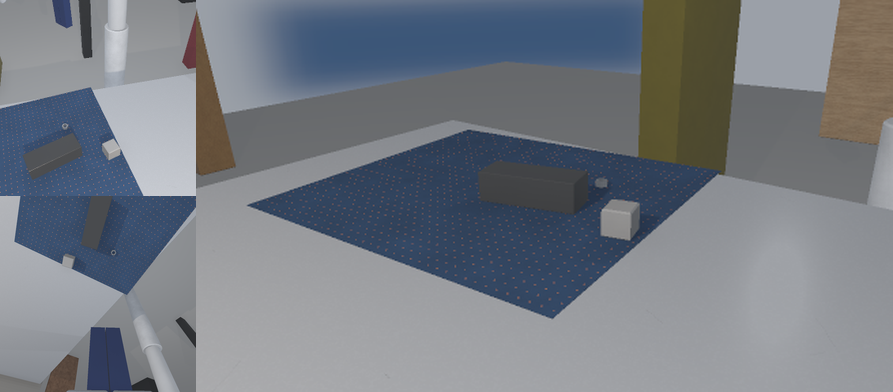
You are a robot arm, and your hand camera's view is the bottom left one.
### Which one is more in the foreground, the cube seen at [68, 261] or the spot at [135, 376]?
cube seen at [68, 261]

### How far is the nut seen at [113, 250] from me, looking through this camera? [cm]
32.8

### Do you think the block seen at [96, 221] or the spot at [191, 347] is closer to the camera?
block seen at [96, 221]

### Camera distance of the spot at [178, 233]? [cm]
31.0

### Compute the depth of the spot at [192, 366] in camera coordinates. [cm]
207.1

### What's the straight distance from the block seen at [96, 221] over to the nut seen at [113, 250]? [cm]
8.9

